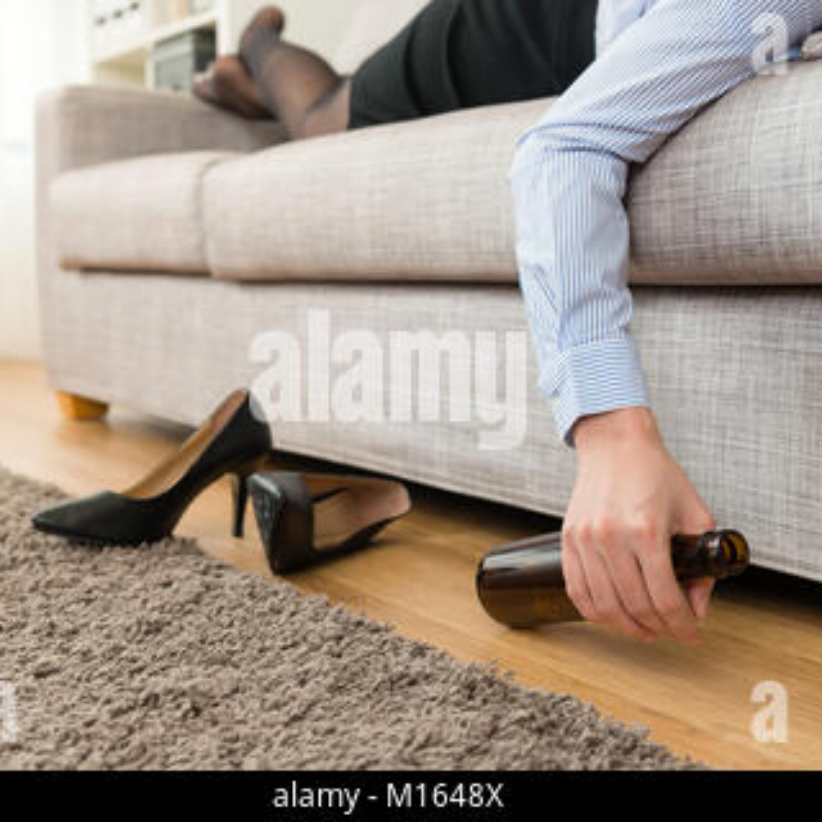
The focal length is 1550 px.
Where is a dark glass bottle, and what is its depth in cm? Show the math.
Pixel: (543, 579)
Edges: (479, 589), (748, 550)
Apparent size = √((748 − 479)² + (589 − 550)²) = 272 px
Actual size ≈ 20.1 cm
Depth = focal length × actual size / apparent size = 1550 × 20.1 / 272 = 114.5 cm
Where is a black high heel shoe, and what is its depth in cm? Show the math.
Pixel: (173, 484)
Edges: (47, 533), (268, 430)
Apparent size = √((268 − 47)² + (533 − 430)²) = 244 px
Actual size ≈ 22.5 cm
Depth = focal length × actual size / apparent size = 1550 × 22.5 / 244 = 142.9 cm
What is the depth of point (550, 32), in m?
1.65
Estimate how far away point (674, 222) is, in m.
1.19
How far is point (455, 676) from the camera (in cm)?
107.2
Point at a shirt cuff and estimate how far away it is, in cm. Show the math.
Pixel: (594, 381)
Edges: (550, 404), (638, 360)
Apparent size = √((638 − 550)² + (404 − 360)²) = 98 px
Actual size ≈ 6.9 cm
Depth = focal length × actual size / apparent size = 1550 × 6.9 / 98 = 109.1 cm
